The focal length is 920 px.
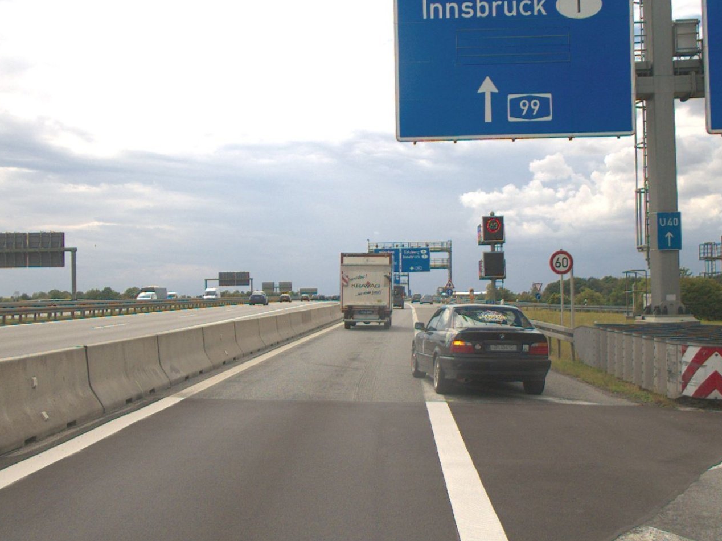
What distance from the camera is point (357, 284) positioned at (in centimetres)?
3811

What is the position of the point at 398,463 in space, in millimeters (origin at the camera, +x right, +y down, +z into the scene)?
(332, 1662, 8304)

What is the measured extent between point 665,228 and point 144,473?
17701 mm

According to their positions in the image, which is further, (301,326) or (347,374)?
(301,326)

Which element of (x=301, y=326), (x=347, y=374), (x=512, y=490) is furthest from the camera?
(x=301, y=326)

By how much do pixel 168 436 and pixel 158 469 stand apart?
192 centimetres

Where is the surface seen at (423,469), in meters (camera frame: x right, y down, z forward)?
(0.54, 1.65, 8.02)

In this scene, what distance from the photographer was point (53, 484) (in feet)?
23.8

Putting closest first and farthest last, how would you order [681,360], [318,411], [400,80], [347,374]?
1. [318,411]
2. [681,360]
3. [347,374]
4. [400,80]

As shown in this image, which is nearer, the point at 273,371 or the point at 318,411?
the point at 318,411

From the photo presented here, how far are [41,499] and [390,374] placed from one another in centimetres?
1121

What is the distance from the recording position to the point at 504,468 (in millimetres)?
8185

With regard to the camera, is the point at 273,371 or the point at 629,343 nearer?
the point at 629,343

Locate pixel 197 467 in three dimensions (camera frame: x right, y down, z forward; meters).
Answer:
(-1.45, 1.67, 8.10)

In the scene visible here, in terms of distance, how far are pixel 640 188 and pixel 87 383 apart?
17042 mm

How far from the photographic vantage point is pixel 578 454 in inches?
354

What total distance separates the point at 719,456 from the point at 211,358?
11433 mm

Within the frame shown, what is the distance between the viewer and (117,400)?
1181 centimetres

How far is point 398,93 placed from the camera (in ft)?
74.4

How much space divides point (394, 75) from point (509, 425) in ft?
43.9

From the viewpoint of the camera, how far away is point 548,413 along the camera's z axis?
11973 mm

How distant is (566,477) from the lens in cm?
777

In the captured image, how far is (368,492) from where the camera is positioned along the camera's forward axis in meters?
7.16
